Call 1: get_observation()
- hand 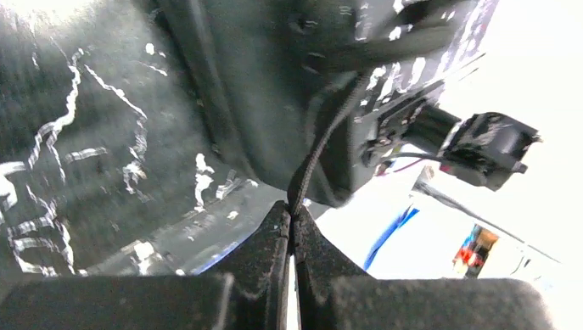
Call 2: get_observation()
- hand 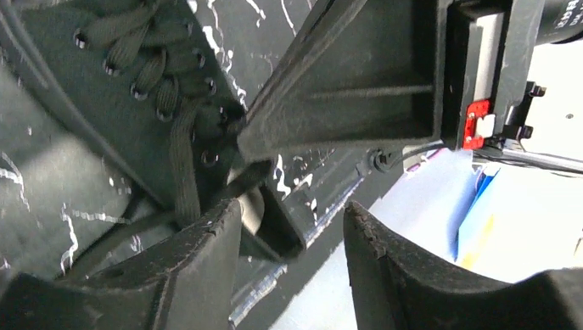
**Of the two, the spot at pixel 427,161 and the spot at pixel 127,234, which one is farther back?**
the spot at pixel 427,161

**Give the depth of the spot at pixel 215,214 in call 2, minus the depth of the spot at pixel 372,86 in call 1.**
-23.3 cm

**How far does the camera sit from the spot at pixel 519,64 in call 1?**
about 62.9 cm

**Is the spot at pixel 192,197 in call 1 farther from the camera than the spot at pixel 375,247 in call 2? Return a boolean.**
true

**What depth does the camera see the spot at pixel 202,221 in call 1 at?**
about 25.5 cm

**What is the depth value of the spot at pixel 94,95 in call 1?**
about 14.7 cm

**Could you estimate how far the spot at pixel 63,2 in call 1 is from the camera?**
about 12.2 cm

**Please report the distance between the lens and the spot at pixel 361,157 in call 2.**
about 44.1 cm

